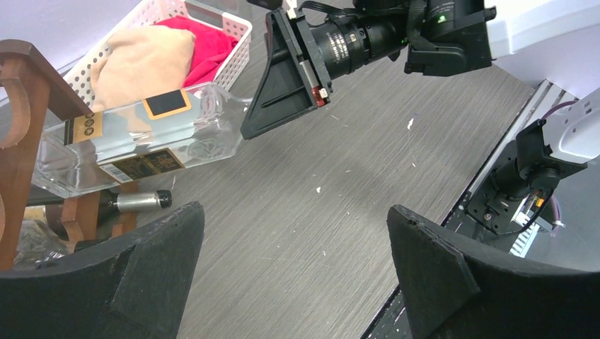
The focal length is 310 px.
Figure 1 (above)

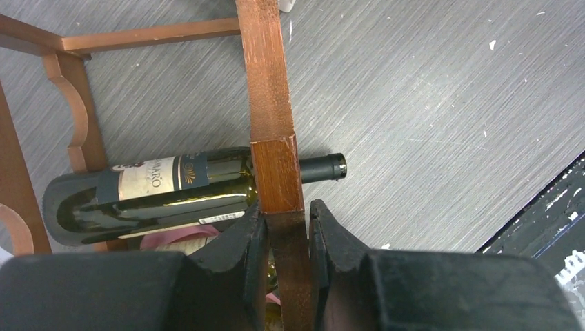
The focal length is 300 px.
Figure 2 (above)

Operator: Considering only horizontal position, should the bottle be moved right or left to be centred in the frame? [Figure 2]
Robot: right
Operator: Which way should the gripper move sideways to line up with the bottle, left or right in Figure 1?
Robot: left
